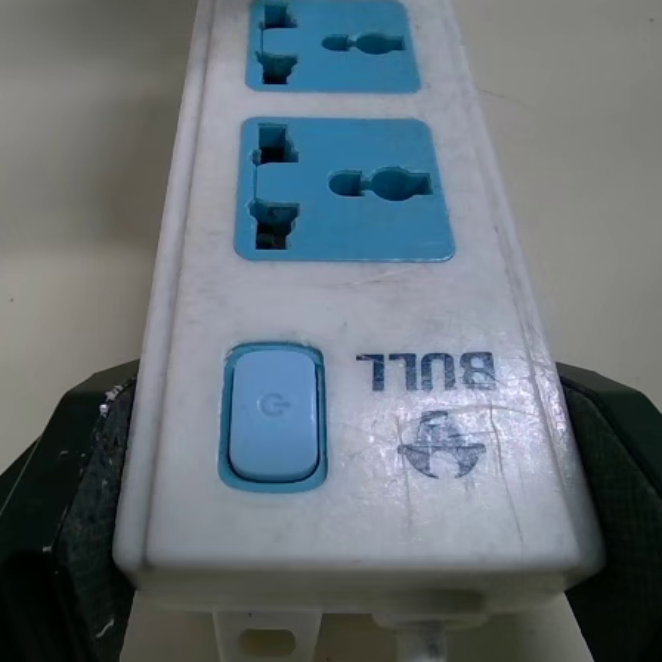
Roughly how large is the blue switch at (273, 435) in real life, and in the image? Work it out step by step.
True size ≈ 1.9 cm
Opposite edges: (273, 345), (273, 491)
Size in the image = 491 - 345 = 146 px
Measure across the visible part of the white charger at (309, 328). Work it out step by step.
True size ≈ 5.4 cm
Opposite edges: (147, 328), (540, 328)
Size in the image = 540 - 147 = 393 px
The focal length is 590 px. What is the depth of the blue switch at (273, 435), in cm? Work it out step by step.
Depth = focal length × true size / size in the image = 590 × 1.9 / 146 = 7.7 cm
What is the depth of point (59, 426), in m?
0.069
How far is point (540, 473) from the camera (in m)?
0.069
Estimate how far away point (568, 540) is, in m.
0.066
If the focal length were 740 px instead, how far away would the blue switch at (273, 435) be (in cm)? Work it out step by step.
Depth = focal length × true size / size in the image = 740 × 1.9 / 146 = 9.6 cm
